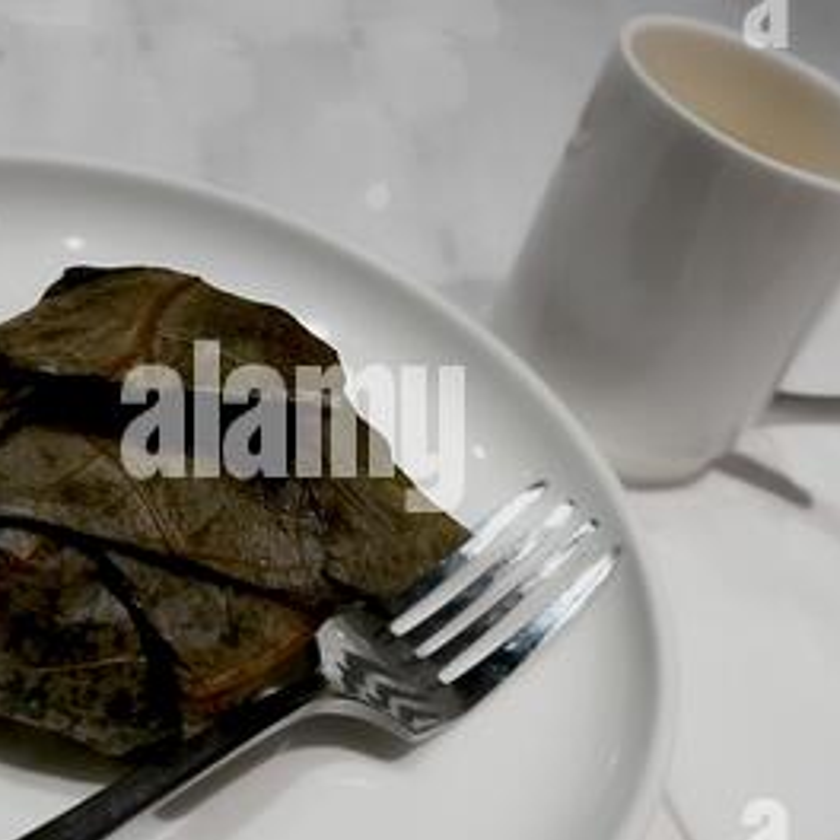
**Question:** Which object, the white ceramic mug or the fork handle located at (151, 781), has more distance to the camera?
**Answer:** the white ceramic mug

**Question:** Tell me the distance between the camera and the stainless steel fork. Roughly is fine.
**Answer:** ~37 cm

